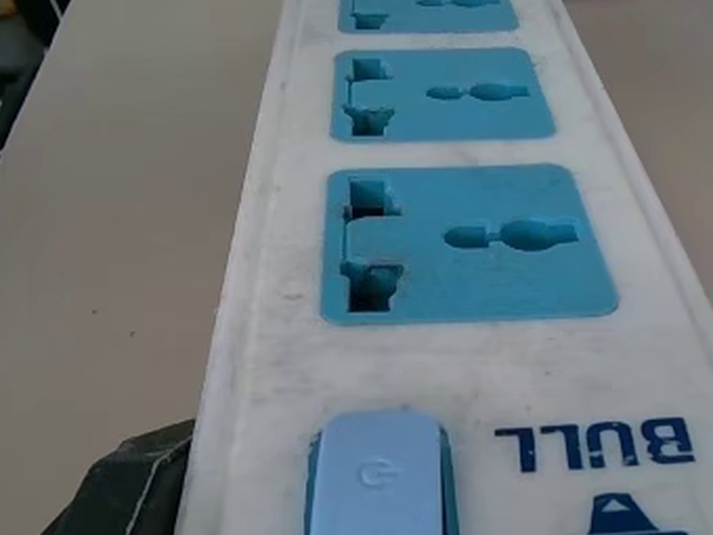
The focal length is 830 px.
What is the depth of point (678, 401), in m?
0.078
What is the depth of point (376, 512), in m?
0.066
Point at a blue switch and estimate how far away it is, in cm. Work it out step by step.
Pixel: (376, 521)
Edges: (311, 505), (443, 505)
Apparent span = 443 - 311 = 132 px
Physical span ≈ 1.1 cm
Depth = focal length · physical span / apparent span = 830 · 1.1 / 132 = 6.9 cm
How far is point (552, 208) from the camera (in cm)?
10.5
